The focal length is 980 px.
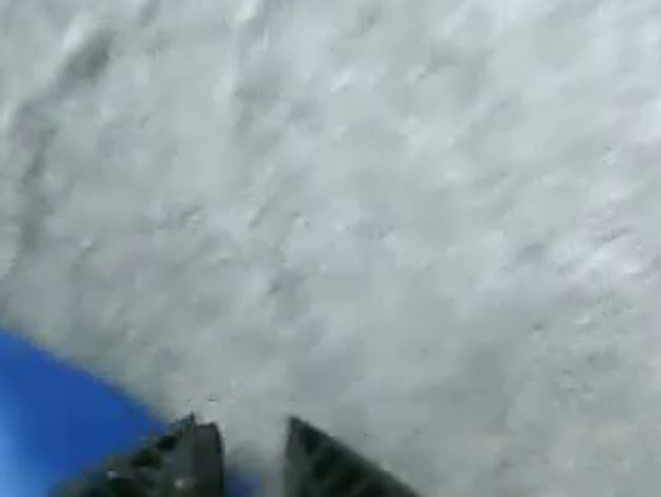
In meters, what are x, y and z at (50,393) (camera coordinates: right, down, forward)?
(-0.037, 0.019, 0.129)

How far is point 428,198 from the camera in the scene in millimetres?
136

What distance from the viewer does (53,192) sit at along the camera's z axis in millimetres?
135

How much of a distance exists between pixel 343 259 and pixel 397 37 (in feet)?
0.099

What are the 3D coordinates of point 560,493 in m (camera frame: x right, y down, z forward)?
(0.035, 0.037, 0.148)

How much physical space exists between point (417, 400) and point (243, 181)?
4.1 cm

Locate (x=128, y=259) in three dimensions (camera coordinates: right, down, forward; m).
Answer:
(-0.028, 0.002, 0.137)

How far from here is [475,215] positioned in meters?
0.137

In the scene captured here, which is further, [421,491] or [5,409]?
[421,491]

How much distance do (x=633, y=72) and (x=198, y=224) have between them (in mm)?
61

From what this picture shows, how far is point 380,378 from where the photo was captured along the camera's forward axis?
0.142 metres

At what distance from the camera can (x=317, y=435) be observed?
128mm

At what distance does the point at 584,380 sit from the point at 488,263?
2.3cm

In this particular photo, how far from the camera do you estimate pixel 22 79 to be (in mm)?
131

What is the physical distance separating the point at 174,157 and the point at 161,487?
0.045 meters

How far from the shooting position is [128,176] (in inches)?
5.30

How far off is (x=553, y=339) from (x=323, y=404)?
0.034 metres

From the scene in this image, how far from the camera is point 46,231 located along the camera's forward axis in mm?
136

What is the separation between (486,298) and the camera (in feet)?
0.459
